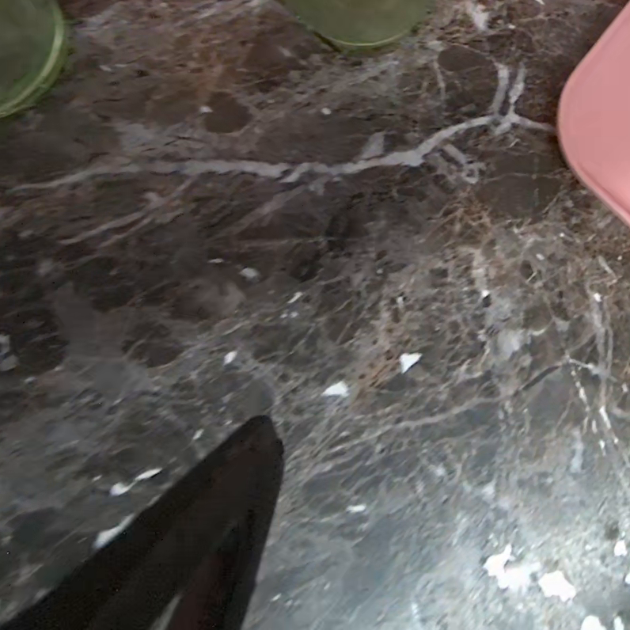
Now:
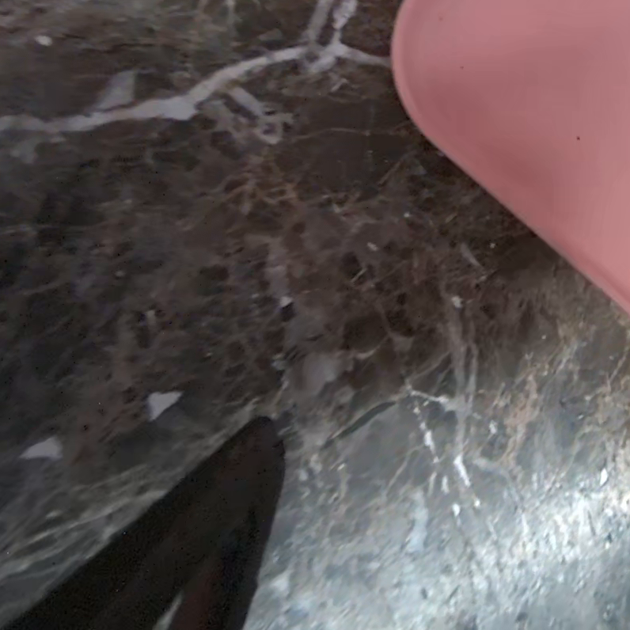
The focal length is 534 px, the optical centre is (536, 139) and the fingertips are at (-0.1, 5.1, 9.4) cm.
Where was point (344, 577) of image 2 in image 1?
[530, 487]
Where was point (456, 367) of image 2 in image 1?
[598, 343]
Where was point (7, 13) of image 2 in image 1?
[303, 92]
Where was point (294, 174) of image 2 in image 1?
[488, 205]
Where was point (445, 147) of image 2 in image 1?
[594, 188]
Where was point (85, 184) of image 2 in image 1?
[356, 210]
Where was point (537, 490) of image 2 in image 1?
out of view
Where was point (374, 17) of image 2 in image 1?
[535, 94]
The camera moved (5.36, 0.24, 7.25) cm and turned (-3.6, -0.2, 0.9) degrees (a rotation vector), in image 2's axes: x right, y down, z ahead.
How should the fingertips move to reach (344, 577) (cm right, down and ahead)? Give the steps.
In image 1: (530, 487)
Lens distortion: small
Corrected for the turn = (530, 487) rotated by (3.6, 0.2, -0.9) degrees = (537, 441)
Disparity in x = 537 - 344 = 193 px
Pixels from centre = 537 - 536 = 1 px
Depth = (focal length · move right - pixels from centre · move ahead) / disparity = (534 · 5.36 - 1 · 7.25) / 193 = (2862.24 - 7.25) / 193 = 2854.99 / 193 = 14.8 cm
Right of the camera ≈ -5.3 cm
Down from the camera ≈ 11.4 cm
From the fingertips = (right, down, depth) - fingertips = (-5.3, 11.4, 14.8) - (-0.1, 5.1, 9.4) = (-5.2, 6.3, 5.4) cm
If I closed now, would that point be between the fingertips? no
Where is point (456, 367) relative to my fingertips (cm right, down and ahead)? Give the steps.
In image 1: (598, 343)
Lens distortion: small
Corrected for the turn = (598, 343) rotated by (3.6, 0.2, -0.9) degrees = (601, 304)
Disparity in x = 601 - 456 = 145 px
Pixels from centre = 601 - 536 = 65 px
Depth = (focal length · move right - pixels from centre · move ahead) / disparity = (534 · 5.36 - 65 · 7.25) / 145 = (2862.24 - 471.25) / 145 = 2390.99 / 145 = 16.5 cm
Right of the camera ≈ -2.5 cm
Down from the camera ≈ 6.6 cm
From the fingertips = (right, down, depth) - fingertips = (-2.5, 6.6, 16.5) - (-0.1, 5.1, 9.4) = (-2.4, 1.5, 7.1) cm
If I closed now, would that point be between the fingertips? no
